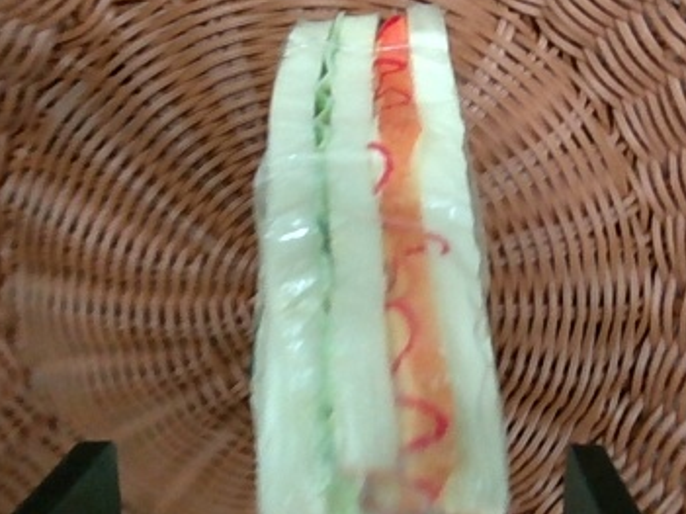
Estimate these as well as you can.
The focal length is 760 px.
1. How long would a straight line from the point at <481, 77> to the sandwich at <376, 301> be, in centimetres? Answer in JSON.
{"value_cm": 10.4}
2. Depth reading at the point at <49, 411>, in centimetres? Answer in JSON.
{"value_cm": 27.2}
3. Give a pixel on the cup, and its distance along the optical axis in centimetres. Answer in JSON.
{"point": null, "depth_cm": null}
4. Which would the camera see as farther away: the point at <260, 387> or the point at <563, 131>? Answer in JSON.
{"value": "point at <563, 131>"}
